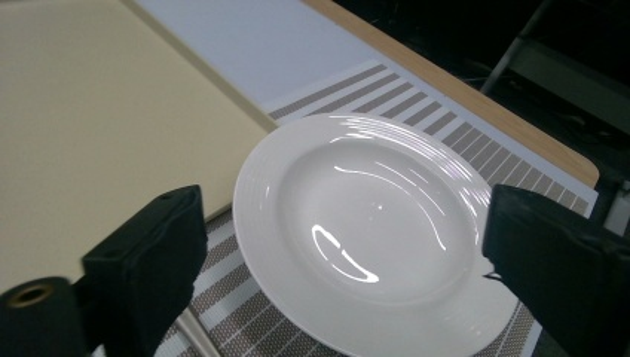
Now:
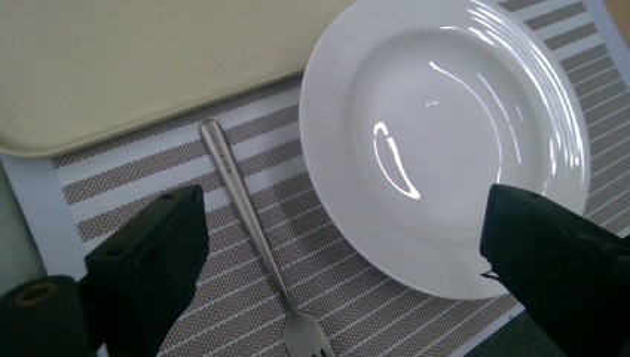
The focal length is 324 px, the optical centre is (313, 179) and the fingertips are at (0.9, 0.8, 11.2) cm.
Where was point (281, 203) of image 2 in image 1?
[242, 329]
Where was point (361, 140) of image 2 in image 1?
[303, 245]
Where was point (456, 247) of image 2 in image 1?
[432, 309]
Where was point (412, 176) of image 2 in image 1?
[364, 263]
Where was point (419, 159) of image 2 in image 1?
[364, 246]
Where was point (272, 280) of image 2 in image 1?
out of view
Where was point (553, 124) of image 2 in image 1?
[455, 180]
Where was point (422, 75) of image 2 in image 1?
[335, 178]
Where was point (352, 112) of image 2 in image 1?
[286, 223]
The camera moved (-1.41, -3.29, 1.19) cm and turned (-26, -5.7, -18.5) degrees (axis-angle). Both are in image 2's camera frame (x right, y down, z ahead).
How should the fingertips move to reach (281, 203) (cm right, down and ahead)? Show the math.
Same point in image 1: (242, 329)
Lens distortion: small
Without the rotation = (242, 329) rotated by (26, 5.7, 18.5) degrees = (262, 152)
Disparity in y = 152 - 203 = -51 px
Pixels from centre = 152 - 179 = -27 px
Depth = (focal length * move down - pixels from centre * move ahead) / disparity = (324 * (-3.29) - (-27) * 1.19) / (-51) = (-1065.96 - (-32.13)) / (-51) = -1033.83 / (-51) = 20.3 cm
Right of the camera = (x - centre x) * depth / focal length = (281 - 313) * 20.3 / 324 = -2.0 cm
Down from the camera = (y - centre y) * depth / focal length = (203 - 179) * 20.3 / 324 = 1.5 cm
From the fingertips = (right, down, depth) - fingertips = (-2.0, 1.5, 20.3) - (0.9, 0.8, 11.2) = (-2.9, 0.7, 9.1) cm
Between the fingers? no
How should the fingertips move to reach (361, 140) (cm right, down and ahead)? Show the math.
Same point in image 1: (303, 245)
Lens distortion: small
Without the rotation = (303, 245) rotated by (26, 5.7, 18.5) degrees = (339, 96)
Disparity in y = 96 - 140 = -44 px
Pixels from centre = 96 - 179 = -83 px
Depth = (focal length * move down - pixels from centre * move ahead) / disparity = (324 * (-3.29) - (-83) * 1.19) / (-44) = (-1065.96 - (-98.77)) / (-44) = -967.19 / (-44) = 22.0 cm
Right of the camera = (x - centre x) * depth / focal length = (361 - 313) * 22.0 / 324 = 3.3 cm
Down from the camera = (y - centre y) * depth / focal length = (140 - 179) * 22.0 / 324 = -2.6 cm
From the fingertips = (right, down, depth) - fingertips = (3.3, -2.6, 22.0) - (0.9, 0.8, 11.2) = (2.4, -3.4, 10.8) cm
Between the fingers? no
